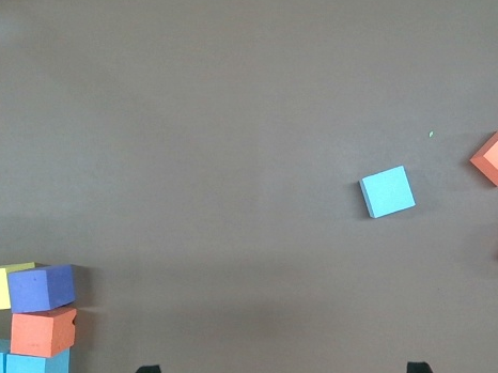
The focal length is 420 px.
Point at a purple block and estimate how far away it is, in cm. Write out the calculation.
Pixel: (40, 289)
Endpoints: (39, 267), (44, 310)
Size in the image = sqrt((44 - 39)^2 + (310 - 267)^2) = 43 px
Real size ≈ 6.4 cm
Depth = focal length * real size / size in the image = 420 * 6.4 / 43 = 62.5 cm
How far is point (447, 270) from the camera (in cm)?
63.3
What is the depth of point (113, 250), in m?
0.651
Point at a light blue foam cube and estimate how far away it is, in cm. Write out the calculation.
Pixel: (387, 191)
Endpoints: (365, 199), (408, 185)
Size in the image = sqrt((408 - 365)^2 + (199 - 185)^2) = 45 px
Real size ≈ 6.2 cm
Depth = focal length * real size / size in the image = 420 * 6.2 / 45 = 57.9 cm
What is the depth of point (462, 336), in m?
0.636
